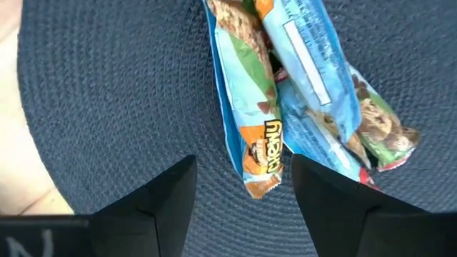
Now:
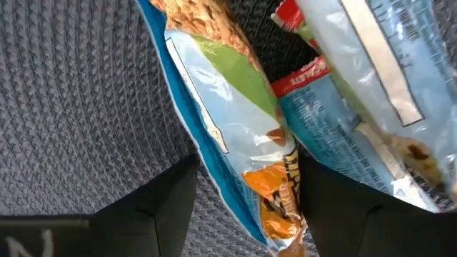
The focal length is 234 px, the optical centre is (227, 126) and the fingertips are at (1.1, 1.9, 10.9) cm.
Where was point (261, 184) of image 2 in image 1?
[248, 136]
